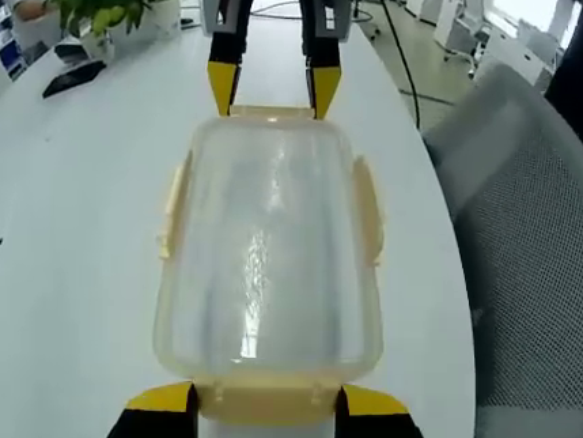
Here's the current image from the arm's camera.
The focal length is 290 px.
- farther of the surface at column 413, row 30 and the surface at column 34, row 374: the surface at column 413, row 30
- distance from camera to the surface at column 421, row 64: 2.31m
- camera depth of the surface at column 393, row 46: 2.46m
- sensor-to-surface at column 368, row 79 distance: 0.46m
- camera range to the surface at column 235, row 33: 0.17m
